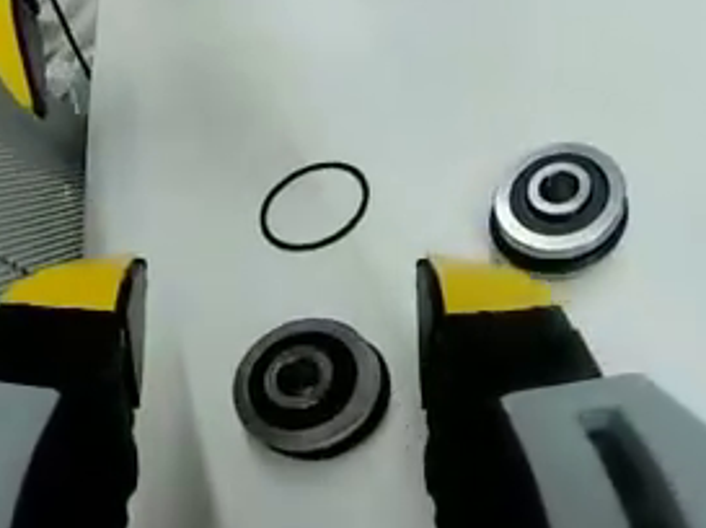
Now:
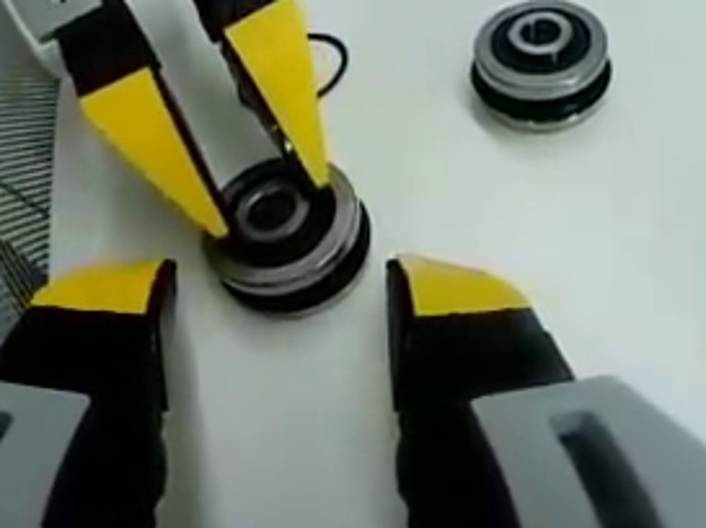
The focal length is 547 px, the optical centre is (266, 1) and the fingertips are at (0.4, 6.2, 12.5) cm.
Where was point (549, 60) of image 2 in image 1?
[568, 218]
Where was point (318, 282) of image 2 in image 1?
[346, 437]
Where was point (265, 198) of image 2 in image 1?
[289, 364]
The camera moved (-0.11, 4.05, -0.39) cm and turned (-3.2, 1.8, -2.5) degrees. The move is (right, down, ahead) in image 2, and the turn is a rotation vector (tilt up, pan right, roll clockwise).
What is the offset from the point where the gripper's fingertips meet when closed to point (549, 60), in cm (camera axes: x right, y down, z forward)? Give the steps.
Same point in image 1: (568, 218)
Lens distortion: too large to triangulate
Depth by eye: about 13.8 cm
Right of the camera: about 7.9 cm
Down from the camera: about 1.6 cm
Offset = (right, down, depth) - fingertips = (7.9, 1.6, 13.8) - (0.4, 6.2, 12.5) = (7.5, -4.6, 1.3) cm
Is that point where the fingertips would close? no
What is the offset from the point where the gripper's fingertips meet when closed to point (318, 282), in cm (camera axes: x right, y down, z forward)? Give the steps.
Same point in image 1: (346, 437)
Lens distortion: too large to triangulate
Depth by eye: about 11.5 cm
Right of the camera: about 1.2 cm
Down from the camera: about 6.5 cm
Offset = (right, down, depth) - fingertips = (1.2, 6.5, 11.5) - (0.4, 6.2, 12.5) = (0.8, 0.3, -1.0) cm
Is that point where the fingertips would close? yes
